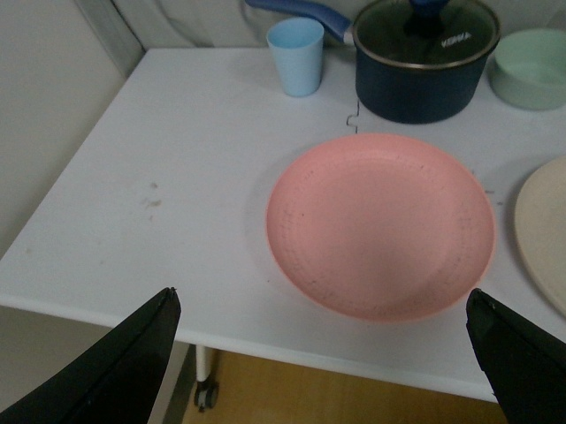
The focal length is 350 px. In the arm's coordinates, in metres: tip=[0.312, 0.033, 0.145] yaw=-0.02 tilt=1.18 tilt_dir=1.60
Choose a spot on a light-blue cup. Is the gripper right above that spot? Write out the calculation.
Light-blue cup: at (295, 55)
Going straight down, the gripper lands at: (322, 416)
Gap right in the picture ≈ -0.009 m
Gap up in the picture ≈ 0.403 m
Picture right, in the arm's axes = (cos(yaw), sin(yaw)) = (cos(-0.02), sin(-0.02)) = (1.000, -0.020)
Picture up, in the arm's axes = (-sin(yaw), cos(yaw)) = (0.020, 1.000)
Move = gap right * picture right + gap up * picture up = -0.009 * (1.000, -0.020) + 0.403 * (0.020, 1.000) = (-0.001, 0.403) m
New position = tip + move = (0.312, 0.033) + (-0.001, 0.403) = (0.311, 0.436) m
Length of the move = sqrt((-0.001)^2 + 0.403^2) = 0.403 m
Lined up (within 0.02 m)? 0.403 >= 0.02, so no
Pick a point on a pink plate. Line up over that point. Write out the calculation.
Pink plate: at (380, 225)
Going straight down, the gripper lands at: (322, 416)
Gap right in the picture ≈ 0.074 m
Gap up in the picture ≈ 0.182 m
Picture right, in the arm's axes = (cos(yaw), sin(yaw)) = (cos(-0.02), sin(-0.02)) = (1.000, -0.020)
Picture up, in the arm's axes = (-sin(yaw), cos(yaw)) = (0.020, 1.000)
Move = gap right * picture right + gap up * picture up = 0.074 * (1.000, -0.020) + 0.182 * (0.020, 1.000) = (0.078, 0.181) m
New position = tip + move = (0.312, 0.033) + (0.078, 0.181) = (0.390, 0.214) m
Length of the move = sqrt(0.078^2 + 0.181^2) = 0.197 m
Lined up before moving (within 0.02 m)? 0.197 >= 0.02, so no
